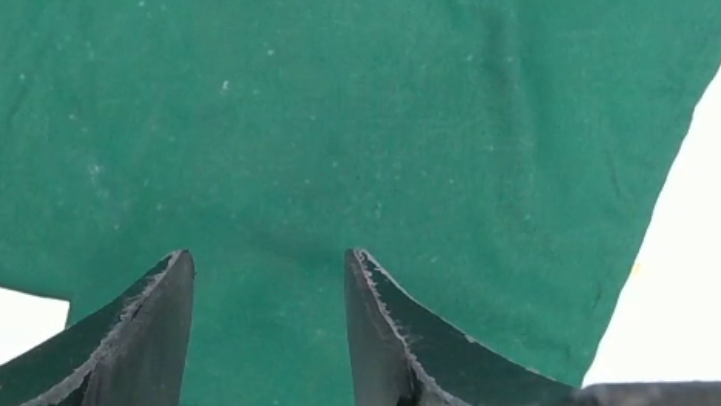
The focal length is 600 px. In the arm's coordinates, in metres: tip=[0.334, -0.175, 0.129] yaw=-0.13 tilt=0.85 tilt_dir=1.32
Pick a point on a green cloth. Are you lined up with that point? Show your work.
Green cloth: pixel (422, 34)
Spot straight below the gripper: (246, 217)
Error right in the picture ≈ 0.079 m
Error up in the picture ≈ 0.081 m
Picture right, in the arm's axes = (cos(yaw), sin(yaw)) = (cos(-0.13), sin(-0.13)) = (0.992, -0.130)
Picture up, in the arm's axes = (-sin(yaw), cos(yaw)) = (0.130, 0.992)
Move = error right × picture right + error up × picture up = 0.079 × (0.992, -0.130) + 0.081 × (0.130, 0.992) = (0.089, 0.070) m
New position = tip + move = (0.334, -0.175) + (0.089, 0.070) = (0.423, -0.105) m
Length of the move = √(0.089² + 0.070²) = 0.113 m
Lined up (within 0.02 m)? 0.113 ≥ 0.02, so no
